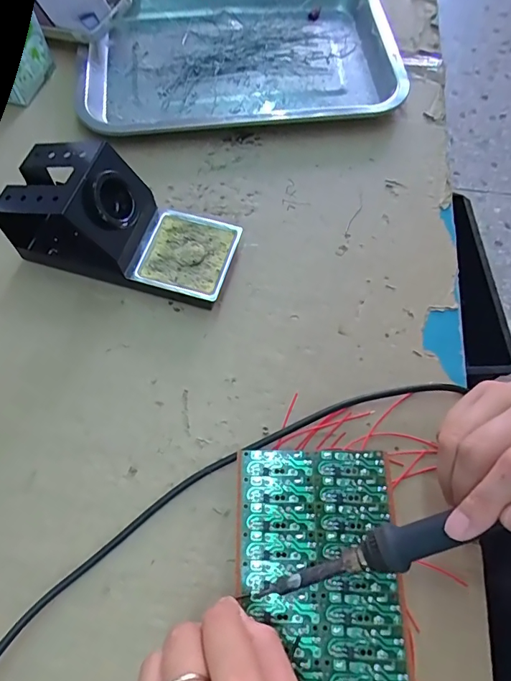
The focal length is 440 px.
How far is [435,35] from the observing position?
0.46m

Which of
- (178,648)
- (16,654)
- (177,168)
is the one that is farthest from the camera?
(177,168)

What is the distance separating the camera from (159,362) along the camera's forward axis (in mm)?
319

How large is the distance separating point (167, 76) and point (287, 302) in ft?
0.90

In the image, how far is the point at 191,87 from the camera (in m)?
0.43

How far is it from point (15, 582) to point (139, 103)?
1.347 ft

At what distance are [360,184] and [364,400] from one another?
0.652 ft

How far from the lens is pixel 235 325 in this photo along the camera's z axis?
0.33 m

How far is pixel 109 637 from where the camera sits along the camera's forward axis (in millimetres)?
248

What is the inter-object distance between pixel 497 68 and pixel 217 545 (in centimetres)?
181.8

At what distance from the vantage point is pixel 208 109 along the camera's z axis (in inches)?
16.57

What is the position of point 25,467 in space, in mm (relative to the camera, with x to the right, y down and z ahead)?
(-151, 84, 285)

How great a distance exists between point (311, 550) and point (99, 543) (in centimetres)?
13.0

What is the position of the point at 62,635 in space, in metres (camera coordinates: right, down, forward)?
(-0.112, 0.170, 0.248)

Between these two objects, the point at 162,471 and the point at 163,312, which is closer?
the point at 162,471

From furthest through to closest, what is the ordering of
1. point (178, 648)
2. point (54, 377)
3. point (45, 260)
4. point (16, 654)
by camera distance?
point (45, 260)
point (54, 377)
point (16, 654)
point (178, 648)

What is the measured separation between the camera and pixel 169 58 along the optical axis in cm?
44.9

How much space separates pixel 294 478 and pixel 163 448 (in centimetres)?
8.9

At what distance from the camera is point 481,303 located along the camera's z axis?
1.06 meters

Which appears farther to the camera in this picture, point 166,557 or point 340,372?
point 340,372

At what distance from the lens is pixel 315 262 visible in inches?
14.07

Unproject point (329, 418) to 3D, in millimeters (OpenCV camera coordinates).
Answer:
(50, 54, 300)

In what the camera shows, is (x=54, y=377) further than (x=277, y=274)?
No
